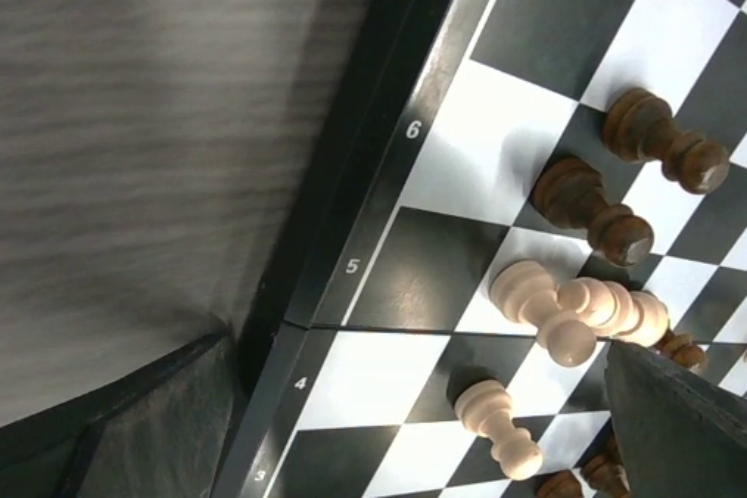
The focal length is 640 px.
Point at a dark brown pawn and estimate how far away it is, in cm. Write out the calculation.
Location: (566, 198)
Endpoints: (543, 173), (647, 254)
Size in the image = √((647 - 543)² + (254 - 173)²) = 132 px
True size ≈ 3.1 cm
Depth = focal length · true size / size in the image = 640 · 3.1 / 132 = 15.0 cm
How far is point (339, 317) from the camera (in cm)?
14.7
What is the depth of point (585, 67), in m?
0.142
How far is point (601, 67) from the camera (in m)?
0.144
